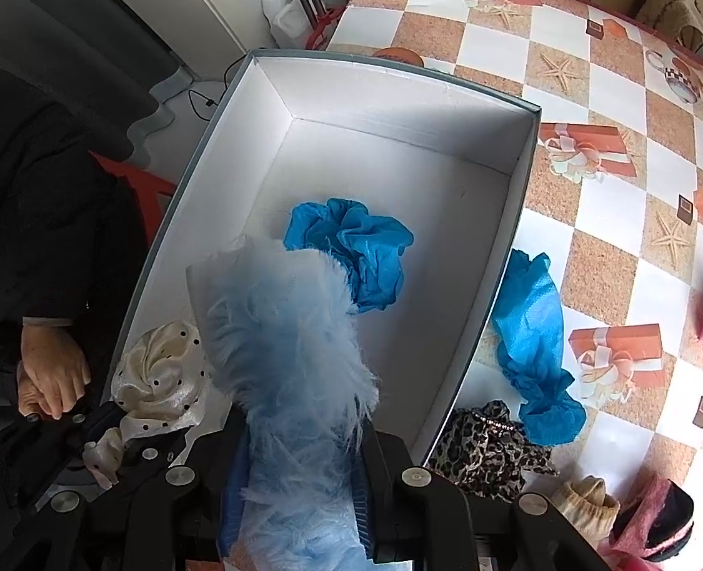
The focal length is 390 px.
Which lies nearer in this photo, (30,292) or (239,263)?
(239,263)

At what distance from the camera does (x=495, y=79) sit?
305 millimetres

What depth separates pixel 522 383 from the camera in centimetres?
24.2

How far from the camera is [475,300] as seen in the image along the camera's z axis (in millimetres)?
271

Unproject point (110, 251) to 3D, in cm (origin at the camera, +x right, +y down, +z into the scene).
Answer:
(-35.9, -5.6, 49.6)

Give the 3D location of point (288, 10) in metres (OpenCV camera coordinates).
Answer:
(-0.135, -0.704, 0.794)

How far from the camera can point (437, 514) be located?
6.4 centimetres

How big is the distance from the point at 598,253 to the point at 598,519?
0.658ft

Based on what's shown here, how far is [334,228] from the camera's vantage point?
26.7 centimetres

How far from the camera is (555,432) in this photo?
0.196 m

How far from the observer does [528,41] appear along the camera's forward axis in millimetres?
302

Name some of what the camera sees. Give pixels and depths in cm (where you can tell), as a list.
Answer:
- beige sock [585,506]: 20.1 cm
- fluffy light-blue cloth [291,365]: 10.8 cm
- box floor [455,215]: 29.1 cm
- checkered table [610,84]

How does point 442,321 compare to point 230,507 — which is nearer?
point 230,507

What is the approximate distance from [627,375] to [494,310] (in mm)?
145

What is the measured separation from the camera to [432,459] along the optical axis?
240 mm

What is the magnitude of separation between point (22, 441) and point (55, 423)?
21 mm

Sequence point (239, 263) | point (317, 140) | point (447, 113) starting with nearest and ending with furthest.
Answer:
1. point (239, 263)
2. point (447, 113)
3. point (317, 140)

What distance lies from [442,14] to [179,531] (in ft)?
1.457
